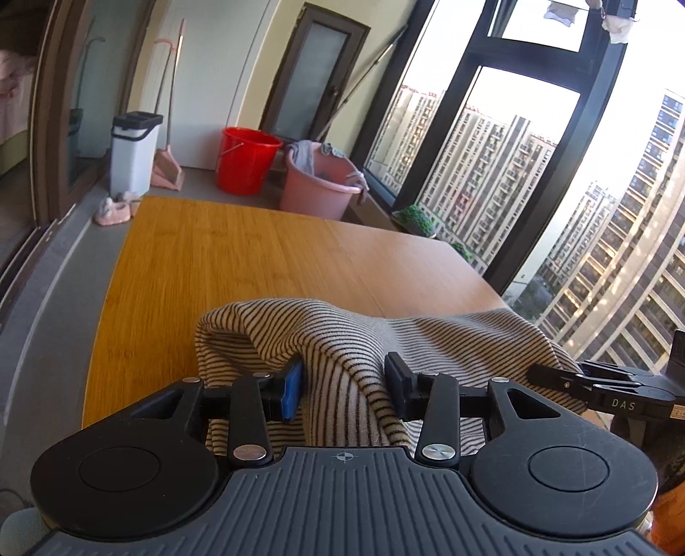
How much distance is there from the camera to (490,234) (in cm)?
110.8

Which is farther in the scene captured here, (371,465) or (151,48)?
(151,48)

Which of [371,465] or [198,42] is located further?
[198,42]

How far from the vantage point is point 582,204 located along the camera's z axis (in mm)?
782

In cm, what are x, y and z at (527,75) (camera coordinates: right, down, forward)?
(70.9, -79.0, 87.5)

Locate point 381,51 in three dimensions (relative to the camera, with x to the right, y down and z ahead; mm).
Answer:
(244, -1419, 1591)

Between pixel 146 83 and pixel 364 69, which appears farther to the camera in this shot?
pixel 364 69

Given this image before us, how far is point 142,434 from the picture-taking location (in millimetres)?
59

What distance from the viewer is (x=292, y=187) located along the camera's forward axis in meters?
1.53

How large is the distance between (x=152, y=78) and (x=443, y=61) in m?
1.59

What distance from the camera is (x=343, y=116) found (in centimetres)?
182.6

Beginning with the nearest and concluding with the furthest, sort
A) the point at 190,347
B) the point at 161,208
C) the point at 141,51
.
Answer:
the point at 190,347 → the point at 161,208 → the point at 141,51

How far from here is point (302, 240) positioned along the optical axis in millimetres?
393

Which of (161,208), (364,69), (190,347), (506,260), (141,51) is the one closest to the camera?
(190,347)

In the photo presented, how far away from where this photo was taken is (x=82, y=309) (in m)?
0.69

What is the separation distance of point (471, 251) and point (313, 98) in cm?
133.5

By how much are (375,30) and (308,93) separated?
59.3 centimetres

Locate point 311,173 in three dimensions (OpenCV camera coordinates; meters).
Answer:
(-0.172, -0.609, 1.719)

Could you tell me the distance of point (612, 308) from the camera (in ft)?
2.29

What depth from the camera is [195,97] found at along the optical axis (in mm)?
1447

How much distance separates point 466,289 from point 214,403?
43.5cm

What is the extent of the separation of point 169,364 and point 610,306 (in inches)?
41.65

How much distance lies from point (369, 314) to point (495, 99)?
1.26 metres
